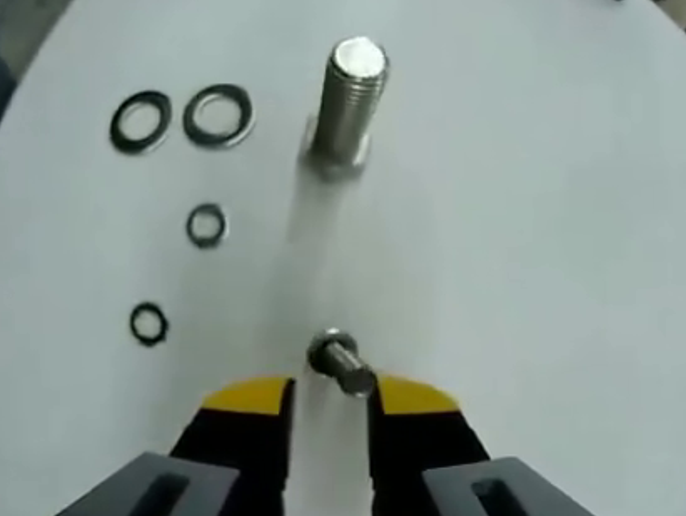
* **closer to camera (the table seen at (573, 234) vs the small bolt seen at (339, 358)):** The small bolt
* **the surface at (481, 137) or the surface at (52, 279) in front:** The surface at (52, 279)
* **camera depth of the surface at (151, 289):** 0.134 m
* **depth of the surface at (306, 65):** 0.158 m
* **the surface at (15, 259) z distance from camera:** 0.123 m
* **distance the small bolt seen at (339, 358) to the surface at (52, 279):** 0.138 m
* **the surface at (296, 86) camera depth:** 0.156 m
